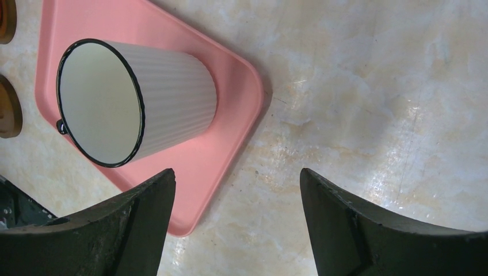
the tray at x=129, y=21 lateral side relative to the gripper: left
forward reach from fingertips to the tray (cm): 18.8
